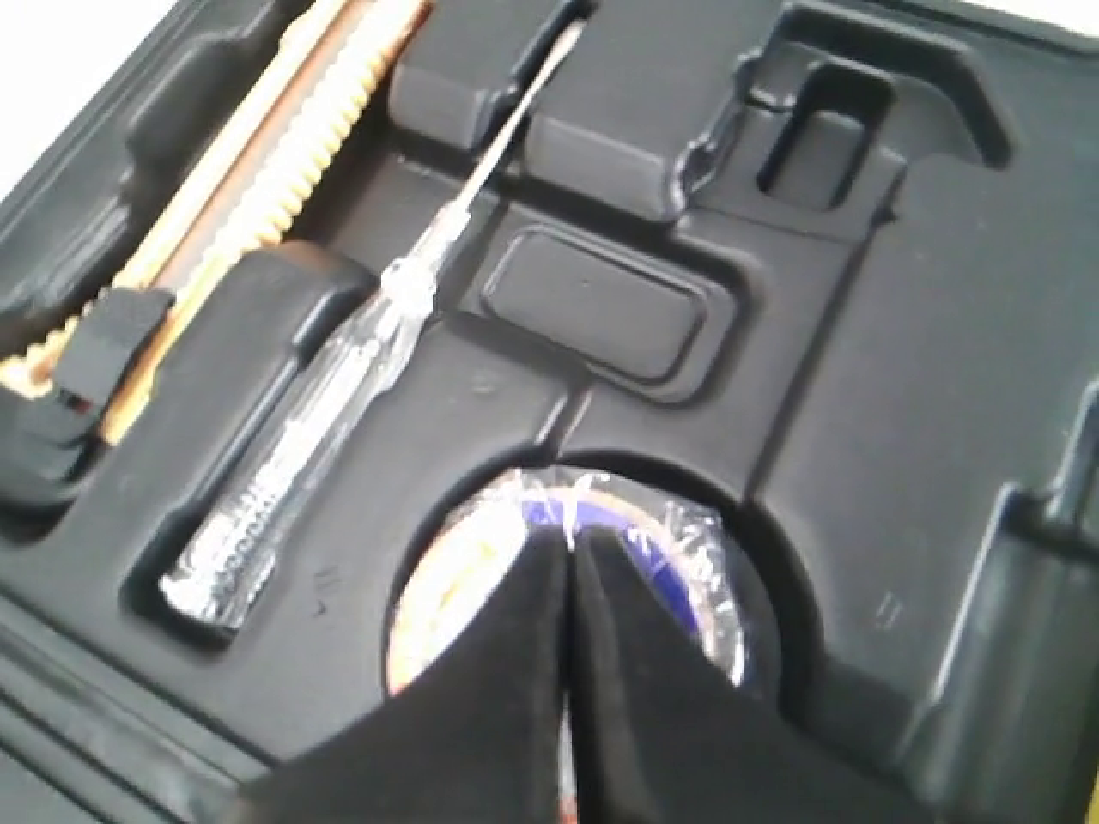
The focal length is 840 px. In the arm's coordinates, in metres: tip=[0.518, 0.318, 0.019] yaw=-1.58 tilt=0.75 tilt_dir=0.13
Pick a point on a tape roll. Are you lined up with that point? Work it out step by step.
Tape roll: pixel (687, 550)
Going straight down, the gripper lands at: (561, 618)
Error right in the image: about 0.018 m
Error up in the image: about 0.007 m
Image right, in the arm's axes = (cos(yaw), sin(yaw)) = (cos(-1.58), sin(-1.58)) = (-0.009, -1.000)
Image up, in the arm's axes = (-sin(yaw), cos(yaw)) = (1.000, -0.009)
Move = error right * image right + error up * image up = 0.018 * (-0.009, -1.000) + 0.007 * (1.000, -0.009) = (0.007, -0.018) m
New position = tip + move = (0.518, 0.318) + (0.007, -0.018) = (0.525, 0.300) m
Length of the move = sqrt(0.007^2 + (-0.018)^2) = 0.019 m
Lined up (within 0.02 m)? 0.019 < 0.02, so yes
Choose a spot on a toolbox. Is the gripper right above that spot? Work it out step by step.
Toolbox: pixel (928, 309)
Going straight down, the gripper lands at: (561, 618)
Error right in the image: about 0.060 m
Error up in the image: about 0.049 m
Image right, in the arm's axes = (cos(yaw), sin(yaw)) = (cos(-1.58), sin(-1.58)) = (-0.009, -1.000)
Image up, in the arm's axes = (-sin(yaw), cos(yaw)) = (1.000, -0.009)
Move = error right * image right + error up * image up = 0.060 * (-0.009, -1.000) + 0.049 * (1.000, -0.009) = (0.048, -0.060) m
New position = tip + move = (0.518, 0.318) + (0.048, -0.060) = (0.566, 0.258) m
Length of the move = sqrt(0.048^2 + (-0.060)^2) = 0.077 m
Lined up (within 0.02 m)? 0.077 >= 0.02, so no
